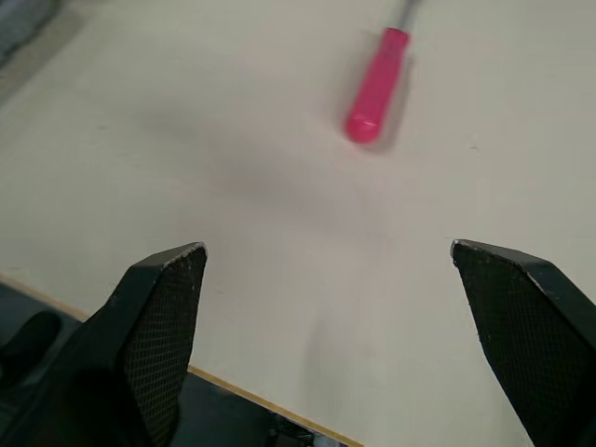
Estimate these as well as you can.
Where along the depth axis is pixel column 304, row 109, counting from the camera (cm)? 21.0 centimeters.
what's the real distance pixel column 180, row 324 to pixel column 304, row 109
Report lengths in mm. 161 millimeters.
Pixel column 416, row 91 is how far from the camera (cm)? 22.2 centimeters.
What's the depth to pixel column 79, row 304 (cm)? 15.8 centimeters.
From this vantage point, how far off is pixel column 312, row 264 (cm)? 17.3 centimeters.
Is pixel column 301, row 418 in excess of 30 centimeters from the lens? No.
